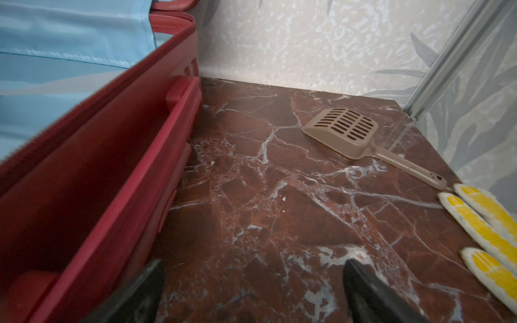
fingertip-to-tan slotted scoop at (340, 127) lateral offset ... right 5 inches
the tan slotted scoop depth from viewpoint ... 11 inches
